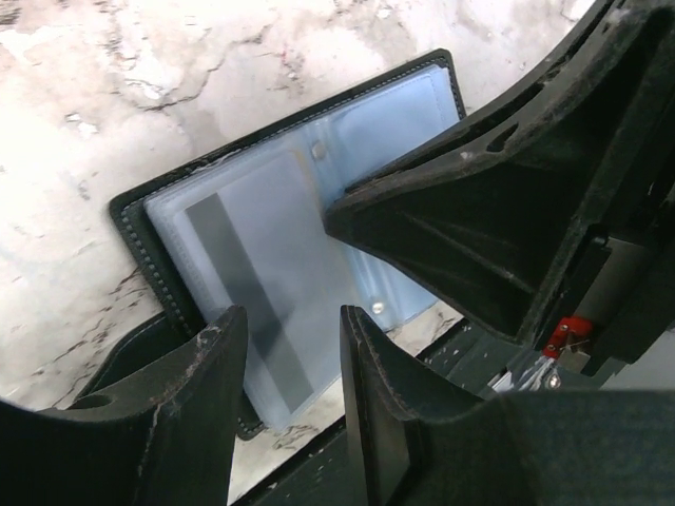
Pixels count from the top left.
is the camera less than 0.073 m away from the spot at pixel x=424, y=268 Nope
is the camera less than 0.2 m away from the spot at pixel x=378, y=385 Yep
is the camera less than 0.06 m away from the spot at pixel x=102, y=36 Nope
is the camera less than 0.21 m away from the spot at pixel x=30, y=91 Yep
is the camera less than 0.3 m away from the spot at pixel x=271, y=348 Yep
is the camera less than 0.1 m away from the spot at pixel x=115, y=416 Yep
